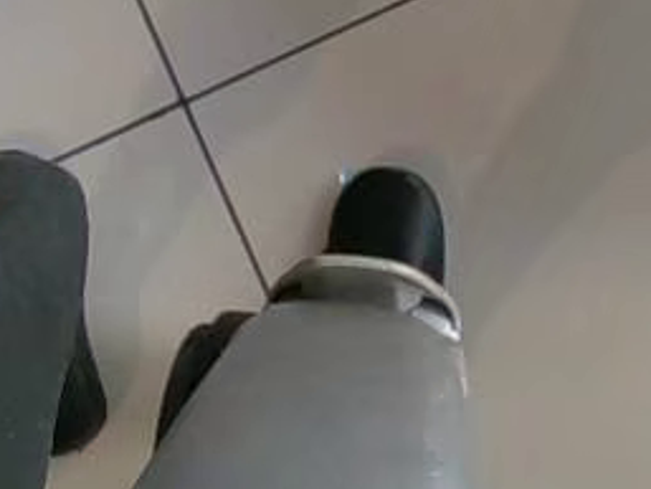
Depth estimate for point (406, 452), please. [mm] Reply in plain English. The depth is 192 millimeters.
At what distance from the camera does point (284, 19) appear (mm)? Reply in plain English. About 625 millimeters.
How far away does point (502, 209) sit from the point where this was shot (mm)? Reply in plain English. The depth is 628 millimeters.
How far from the camera would you say point (320, 6) is (mm)? Reply in plain English. Roughly 622 millimeters.
What's the range from the camera to point (181, 62) (mm)? Reply in plain English. It's roughly 639 millimeters from the lens.
Kindly provide the distance between point (320, 6) and point (406, 452). [mm] Reply in plain English. 467 millimeters or so.
